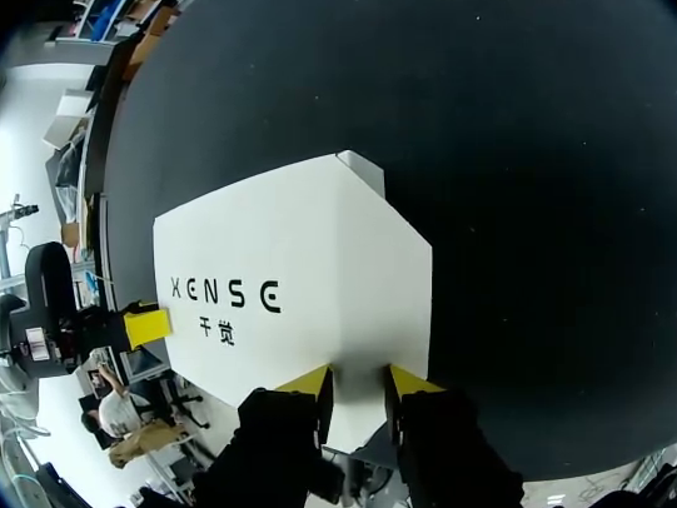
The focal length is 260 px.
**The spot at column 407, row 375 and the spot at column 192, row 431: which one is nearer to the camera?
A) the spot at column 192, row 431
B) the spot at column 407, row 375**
B)

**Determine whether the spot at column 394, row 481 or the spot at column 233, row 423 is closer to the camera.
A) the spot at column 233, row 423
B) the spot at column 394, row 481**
B)

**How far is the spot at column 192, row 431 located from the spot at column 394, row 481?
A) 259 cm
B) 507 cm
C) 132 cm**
A)

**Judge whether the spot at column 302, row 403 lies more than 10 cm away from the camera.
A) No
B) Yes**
A)

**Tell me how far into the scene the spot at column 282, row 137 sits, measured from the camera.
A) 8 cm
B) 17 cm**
B)

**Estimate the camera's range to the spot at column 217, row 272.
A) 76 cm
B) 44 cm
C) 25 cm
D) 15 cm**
D)

